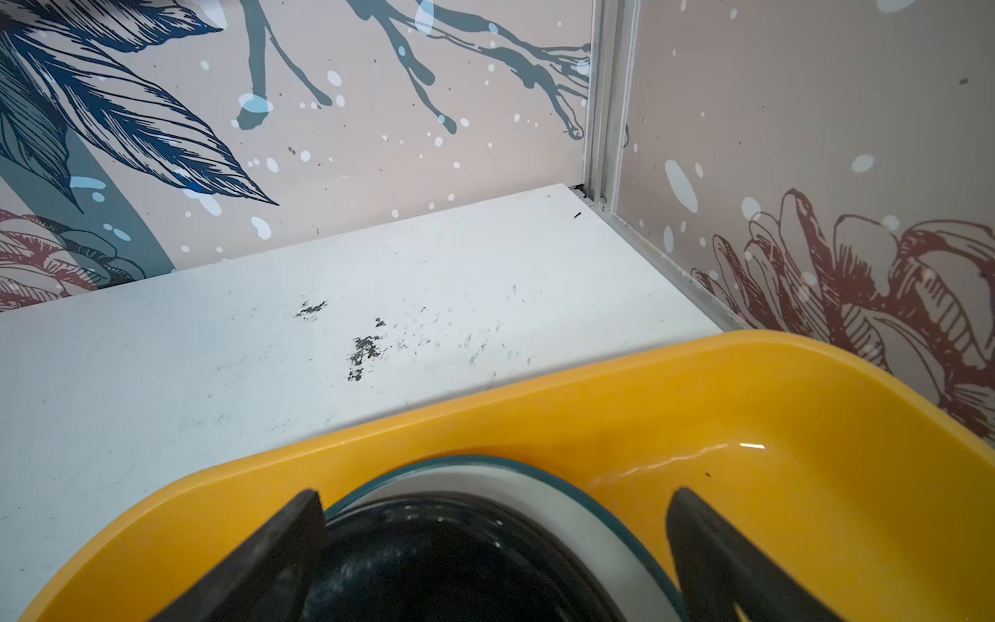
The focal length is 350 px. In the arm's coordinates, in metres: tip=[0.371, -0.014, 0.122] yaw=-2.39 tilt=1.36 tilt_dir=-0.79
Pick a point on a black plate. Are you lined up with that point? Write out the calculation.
Black plate: pixel (457, 560)
Going straight down, the gripper lands at: (505, 564)
Offset right in the image ≈ -0.017 m
Offset up in the image ≈ 0.004 m
Image right, in the arm's axes = (cos(yaw), sin(yaw)) = (cos(-2.39), sin(-2.39)) = (-0.731, -0.683)
Image up, in the arm's axes = (-sin(yaw), cos(yaw)) = (0.683, -0.731)
Move = offset right · image right + offset up · image up = -0.017 · (-0.731, -0.683) + 0.004 · (0.683, -0.731) = (0.015, 0.009) m
Goal = tip + move = (0.371, -0.014) + (0.015, 0.009) = (0.386, -0.005) m
Distance to move = √(0.015² + 0.009²) = 0.017 m
Lined up (within 0.02 m)? 0.017 < 0.02, so yes
